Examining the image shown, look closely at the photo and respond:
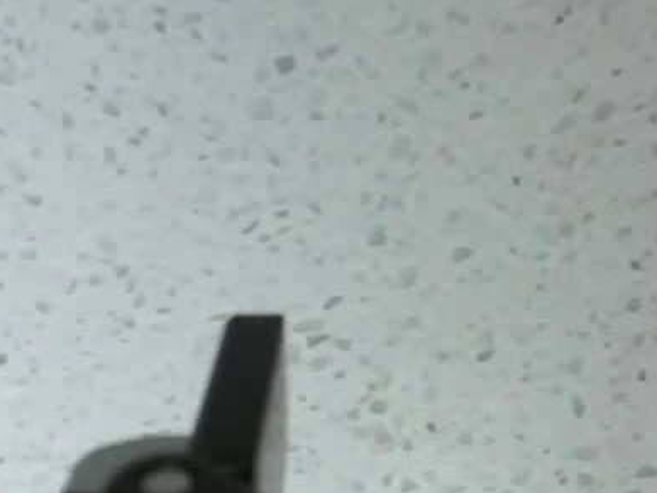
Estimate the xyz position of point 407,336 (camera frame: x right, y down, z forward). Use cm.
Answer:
(1.6, 1.8, 24.7)

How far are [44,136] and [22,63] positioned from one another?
1.4 cm

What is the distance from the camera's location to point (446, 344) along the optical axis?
24.7cm

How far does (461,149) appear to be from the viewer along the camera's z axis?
0.752 ft

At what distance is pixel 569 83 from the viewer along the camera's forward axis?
0.22 meters

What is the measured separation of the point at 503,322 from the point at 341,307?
0.03m

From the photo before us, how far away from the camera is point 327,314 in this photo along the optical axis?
0.803ft

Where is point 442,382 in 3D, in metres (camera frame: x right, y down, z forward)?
(0.023, 0.027, 0.251)

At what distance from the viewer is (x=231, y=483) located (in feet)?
0.38

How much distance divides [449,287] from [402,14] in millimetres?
55

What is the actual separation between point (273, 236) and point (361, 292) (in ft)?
0.07

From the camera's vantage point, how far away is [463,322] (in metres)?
0.24

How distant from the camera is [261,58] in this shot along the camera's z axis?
22.3 centimetres

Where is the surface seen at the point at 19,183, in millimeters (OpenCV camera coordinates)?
(-57, -12, 235)

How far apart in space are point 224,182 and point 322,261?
2.5cm

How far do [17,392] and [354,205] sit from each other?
0.08 meters

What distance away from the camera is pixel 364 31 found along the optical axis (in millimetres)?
220

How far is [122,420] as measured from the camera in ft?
0.84
